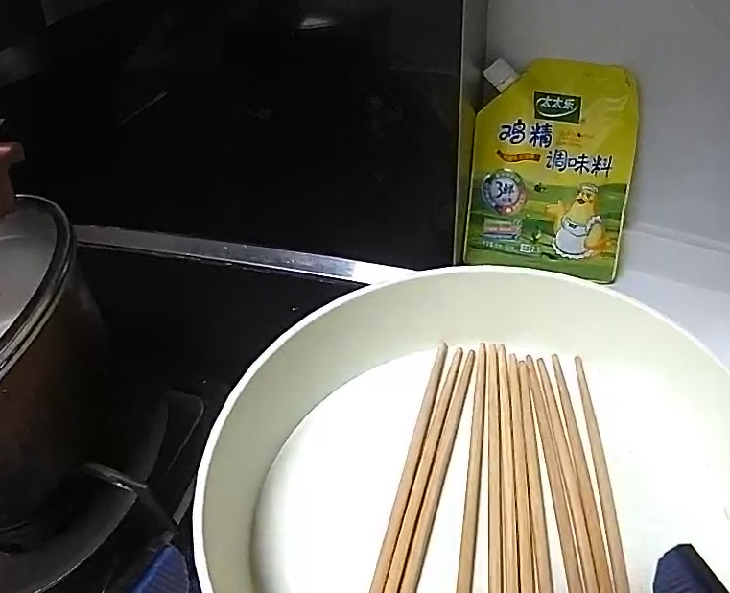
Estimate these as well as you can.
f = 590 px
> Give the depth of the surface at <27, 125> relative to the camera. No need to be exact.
50 cm
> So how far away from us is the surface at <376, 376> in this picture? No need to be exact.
36 cm
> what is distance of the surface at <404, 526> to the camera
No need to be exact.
28 cm
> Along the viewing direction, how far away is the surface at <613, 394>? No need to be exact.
34 cm
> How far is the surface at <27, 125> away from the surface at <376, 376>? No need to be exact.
44 cm
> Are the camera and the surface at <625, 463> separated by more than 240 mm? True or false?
true
